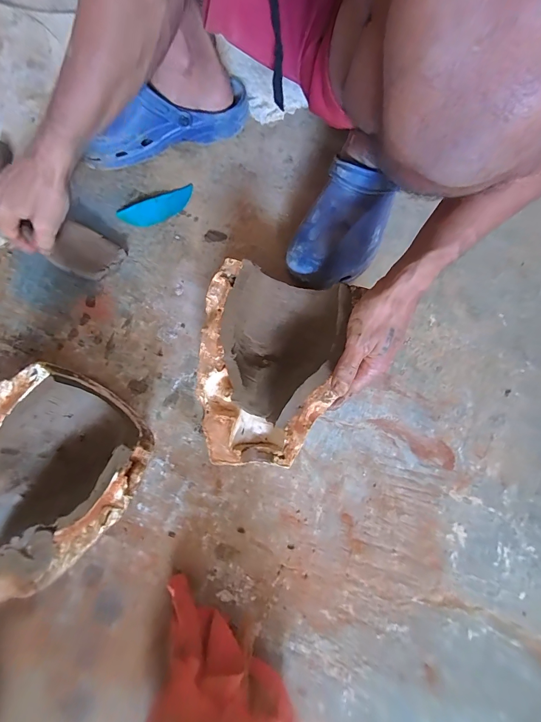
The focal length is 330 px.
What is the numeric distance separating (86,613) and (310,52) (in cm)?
69.0

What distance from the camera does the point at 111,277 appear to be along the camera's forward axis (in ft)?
1.578

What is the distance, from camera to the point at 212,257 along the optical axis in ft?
1.622

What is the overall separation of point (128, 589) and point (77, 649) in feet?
0.262

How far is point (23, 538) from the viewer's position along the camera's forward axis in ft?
1.138

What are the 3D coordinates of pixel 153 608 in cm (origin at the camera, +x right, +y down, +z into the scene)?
(-13.7, 29.0, 39.1)

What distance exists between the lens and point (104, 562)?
0.402m

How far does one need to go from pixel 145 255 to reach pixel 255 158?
0.236 m

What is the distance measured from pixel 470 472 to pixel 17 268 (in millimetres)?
688

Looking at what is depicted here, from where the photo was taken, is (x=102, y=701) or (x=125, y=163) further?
(x=125, y=163)

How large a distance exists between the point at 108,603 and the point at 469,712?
42.7 cm

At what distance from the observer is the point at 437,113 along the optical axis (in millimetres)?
130

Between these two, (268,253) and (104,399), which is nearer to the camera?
(104,399)

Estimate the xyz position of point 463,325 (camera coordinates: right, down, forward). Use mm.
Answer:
(273, -50, 471)

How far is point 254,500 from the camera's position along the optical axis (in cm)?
42.3

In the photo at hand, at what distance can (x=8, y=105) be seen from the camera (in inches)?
20.62

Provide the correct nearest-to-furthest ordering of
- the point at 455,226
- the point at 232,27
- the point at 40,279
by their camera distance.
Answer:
the point at 455,226 < the point at 232,27 < the point at 40,279

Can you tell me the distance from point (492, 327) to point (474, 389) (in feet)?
0.313

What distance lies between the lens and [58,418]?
395mm

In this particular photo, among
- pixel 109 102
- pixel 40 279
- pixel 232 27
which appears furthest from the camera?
pixel 40 279

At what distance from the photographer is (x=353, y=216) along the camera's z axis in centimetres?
44.1

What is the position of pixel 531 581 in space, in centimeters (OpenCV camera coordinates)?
(31.5, 26.5, 40.2)

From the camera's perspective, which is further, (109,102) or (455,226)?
(109,102)
